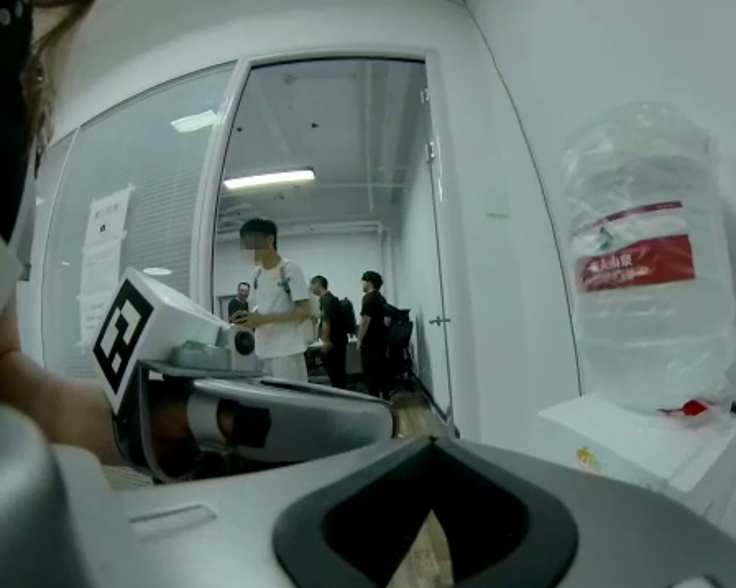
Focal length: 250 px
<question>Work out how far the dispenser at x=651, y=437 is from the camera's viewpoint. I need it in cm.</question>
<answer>That's 14.7 centimetres.</answer>
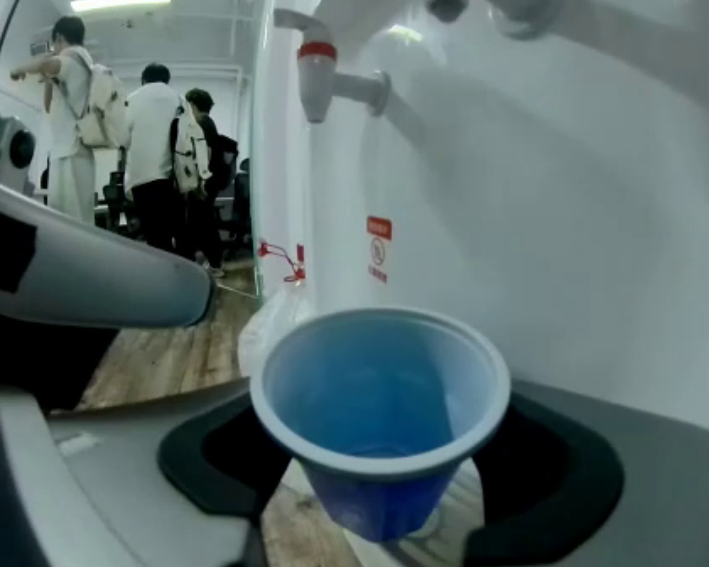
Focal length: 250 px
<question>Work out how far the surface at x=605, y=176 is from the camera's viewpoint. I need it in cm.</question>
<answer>That's 4.6 centimetres.</answer>
